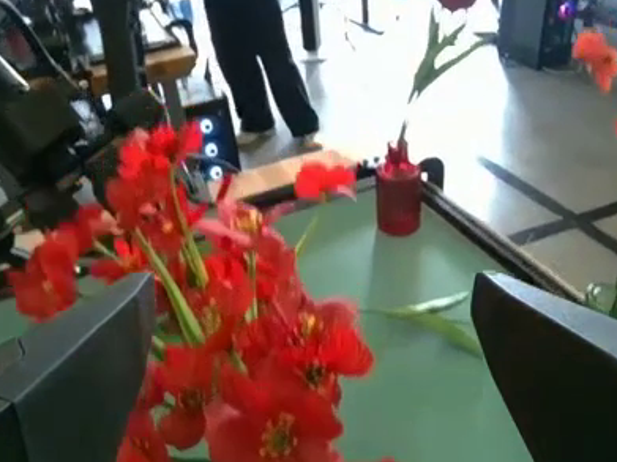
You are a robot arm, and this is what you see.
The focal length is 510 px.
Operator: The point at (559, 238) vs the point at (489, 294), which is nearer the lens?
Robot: The point at (489, 294) is closest.
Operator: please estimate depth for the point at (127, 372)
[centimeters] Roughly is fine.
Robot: Looks like 9 cm.
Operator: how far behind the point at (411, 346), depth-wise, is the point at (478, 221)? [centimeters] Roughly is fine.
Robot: Estimated 15 cm.
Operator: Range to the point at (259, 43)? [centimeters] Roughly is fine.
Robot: I'd say 256 cm.
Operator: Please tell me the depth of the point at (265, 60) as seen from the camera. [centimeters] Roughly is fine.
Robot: Depth: 264 cm.
